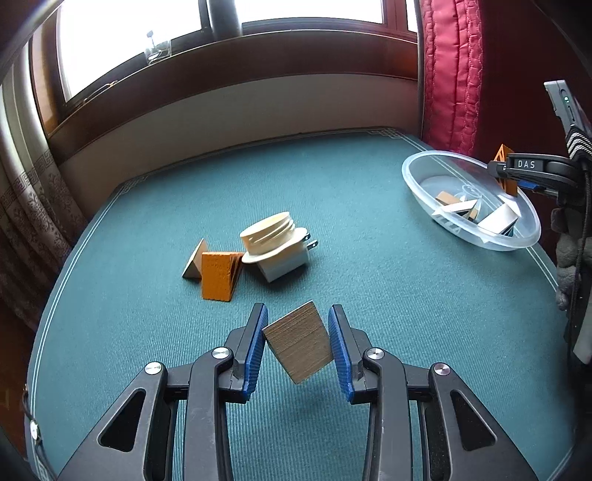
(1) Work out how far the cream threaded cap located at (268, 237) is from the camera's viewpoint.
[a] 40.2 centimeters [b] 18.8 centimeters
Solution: b
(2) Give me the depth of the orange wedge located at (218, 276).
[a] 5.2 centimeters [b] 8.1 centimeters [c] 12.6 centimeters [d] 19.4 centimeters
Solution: d
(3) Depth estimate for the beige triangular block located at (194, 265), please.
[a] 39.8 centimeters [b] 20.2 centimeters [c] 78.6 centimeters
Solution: b
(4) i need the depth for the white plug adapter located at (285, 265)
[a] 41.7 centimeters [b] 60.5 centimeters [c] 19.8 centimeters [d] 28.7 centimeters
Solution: c
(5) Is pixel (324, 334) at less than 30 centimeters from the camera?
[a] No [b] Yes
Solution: b
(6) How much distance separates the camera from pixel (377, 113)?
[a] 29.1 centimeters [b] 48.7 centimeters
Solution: b
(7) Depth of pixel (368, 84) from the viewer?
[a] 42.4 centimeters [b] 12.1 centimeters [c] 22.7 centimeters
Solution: a
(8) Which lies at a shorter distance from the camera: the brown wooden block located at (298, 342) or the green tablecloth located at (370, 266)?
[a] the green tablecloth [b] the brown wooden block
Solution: b
